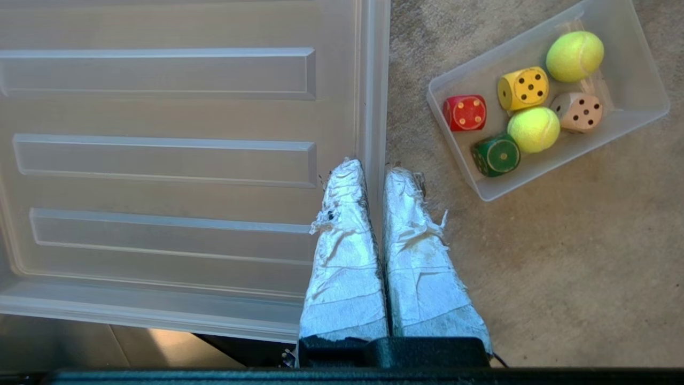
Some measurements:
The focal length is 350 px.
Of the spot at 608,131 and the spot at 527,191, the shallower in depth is the spot at 608,131.
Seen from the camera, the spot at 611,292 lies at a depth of 54.7 cm.
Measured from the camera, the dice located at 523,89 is 45.0 cm away.
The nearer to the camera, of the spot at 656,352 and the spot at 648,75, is the spot at 648,75.
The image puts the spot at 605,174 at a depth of 51.6 cm.
